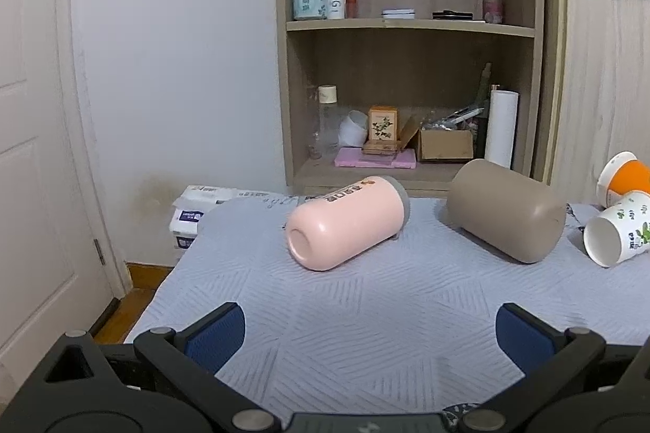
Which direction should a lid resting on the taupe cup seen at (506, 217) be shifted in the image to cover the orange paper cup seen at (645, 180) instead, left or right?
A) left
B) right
B

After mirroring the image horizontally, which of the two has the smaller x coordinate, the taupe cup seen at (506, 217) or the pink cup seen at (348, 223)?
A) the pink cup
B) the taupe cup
B

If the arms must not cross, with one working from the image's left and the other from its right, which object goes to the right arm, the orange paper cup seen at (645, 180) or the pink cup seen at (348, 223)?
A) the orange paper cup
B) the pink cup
A

